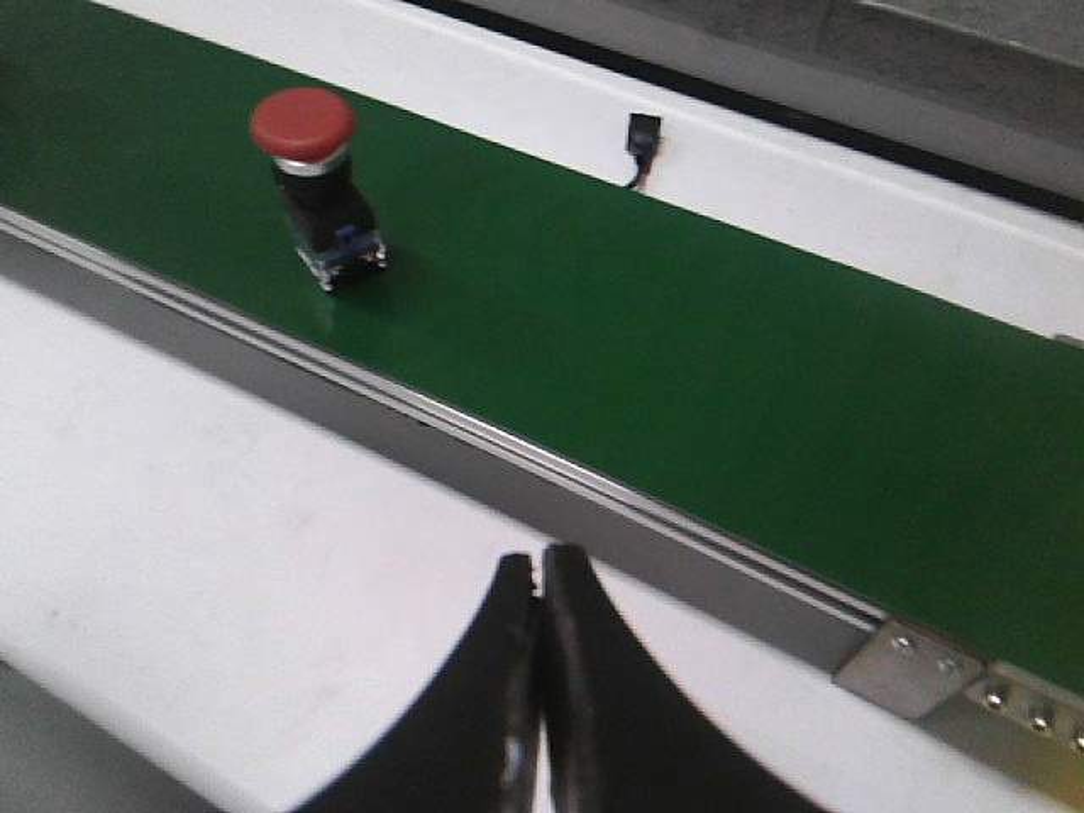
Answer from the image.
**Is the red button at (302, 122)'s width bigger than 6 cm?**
Nope

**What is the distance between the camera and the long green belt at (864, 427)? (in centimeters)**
32.0

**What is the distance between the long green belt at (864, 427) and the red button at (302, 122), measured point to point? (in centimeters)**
23.5

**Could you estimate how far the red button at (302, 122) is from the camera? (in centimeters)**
29.4

